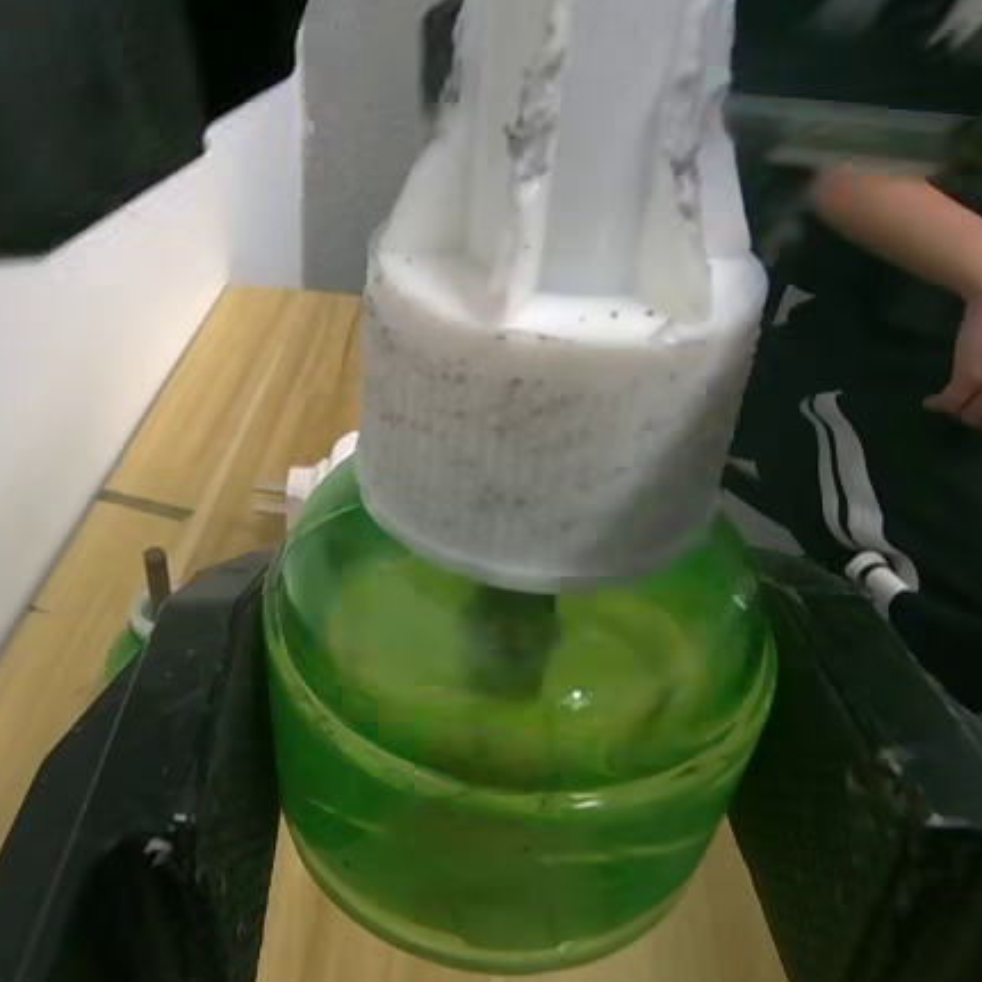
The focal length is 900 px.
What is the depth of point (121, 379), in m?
0.432
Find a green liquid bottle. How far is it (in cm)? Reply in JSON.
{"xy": [509, 766], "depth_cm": 6.1}
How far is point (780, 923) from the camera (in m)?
0.071
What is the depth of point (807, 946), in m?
0.067
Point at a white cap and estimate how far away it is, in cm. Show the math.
Pixel: (563, 299)
Edges: (371, 260), (765, 281)
Size in the image = sqrt((765 - 371)^2 + (281 - 260)^2) = 395 px
Actual size: about 2.4 cm
Depth = focal length * actual size / size in the image = 900 * 2.4 / 395 = 5.5 cm
